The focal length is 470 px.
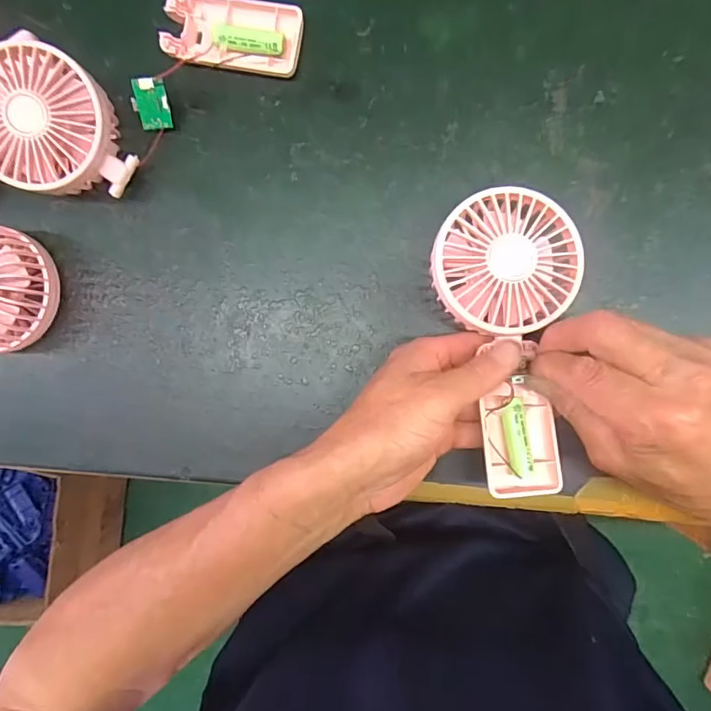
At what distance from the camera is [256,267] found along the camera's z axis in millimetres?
338

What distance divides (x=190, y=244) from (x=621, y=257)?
0.976ft

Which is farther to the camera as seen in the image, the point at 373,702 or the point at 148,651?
the point at 148,651

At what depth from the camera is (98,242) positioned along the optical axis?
0.34 meters

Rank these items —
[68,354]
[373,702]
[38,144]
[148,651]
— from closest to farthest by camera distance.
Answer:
[373,702]
[148,651]
[38,144]
[68,354]

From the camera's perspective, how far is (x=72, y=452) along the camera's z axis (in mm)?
349

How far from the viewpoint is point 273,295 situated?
337mm

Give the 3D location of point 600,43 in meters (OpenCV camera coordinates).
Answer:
(0.164, -0.208, 0.317)

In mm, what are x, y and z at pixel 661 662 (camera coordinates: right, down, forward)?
(651, 652, 1009)

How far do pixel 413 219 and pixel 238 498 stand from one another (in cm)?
21.4

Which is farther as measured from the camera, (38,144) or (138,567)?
(38,144)

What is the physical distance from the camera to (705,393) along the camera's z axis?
224 millimetres

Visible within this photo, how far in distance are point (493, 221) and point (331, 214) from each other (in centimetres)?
11.3

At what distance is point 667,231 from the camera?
0.32 metres

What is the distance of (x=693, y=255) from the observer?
31.5 cm

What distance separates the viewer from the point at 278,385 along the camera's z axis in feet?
1.11

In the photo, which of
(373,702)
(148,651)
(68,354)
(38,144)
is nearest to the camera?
(373,702)

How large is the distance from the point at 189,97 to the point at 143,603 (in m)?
0.33

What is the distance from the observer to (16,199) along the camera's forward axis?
1.164ft

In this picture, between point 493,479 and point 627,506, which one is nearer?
point 493,479

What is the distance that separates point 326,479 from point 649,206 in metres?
0.28

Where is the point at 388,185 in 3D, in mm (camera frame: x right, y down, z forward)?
(23, -118, 330)

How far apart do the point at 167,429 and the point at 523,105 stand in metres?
0.34
